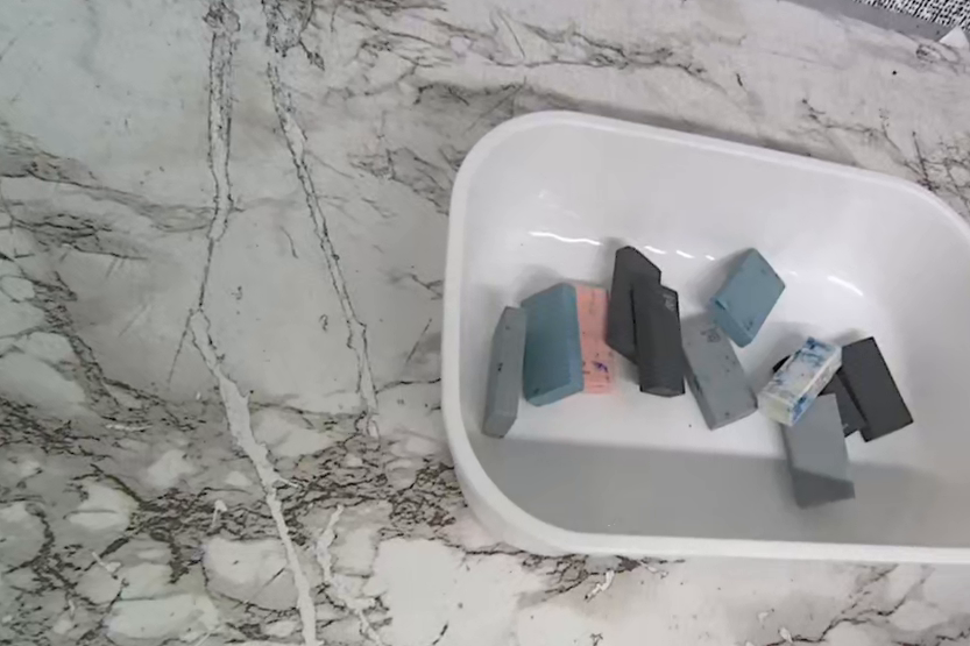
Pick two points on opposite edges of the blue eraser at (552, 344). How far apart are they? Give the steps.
True size ≈ 4.6 cm
Edge pixels: (551, 287), (553, 402)
Size in pixels = √((553 − 551)² + (402 − 287)²) = 115 px
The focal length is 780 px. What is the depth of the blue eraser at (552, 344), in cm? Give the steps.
Distance from the camera = focal length × true size / size in pixels = 780 × 4.6 / 115 = 31.2 cm
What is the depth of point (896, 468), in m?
0.366
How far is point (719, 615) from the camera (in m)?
0.319
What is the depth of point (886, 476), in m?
0.363
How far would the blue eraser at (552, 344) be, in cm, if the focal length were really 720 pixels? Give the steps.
Distance from the camera = focal length × true size / size in pixels = 720 × 4.6 / 115 = 28.8 cm
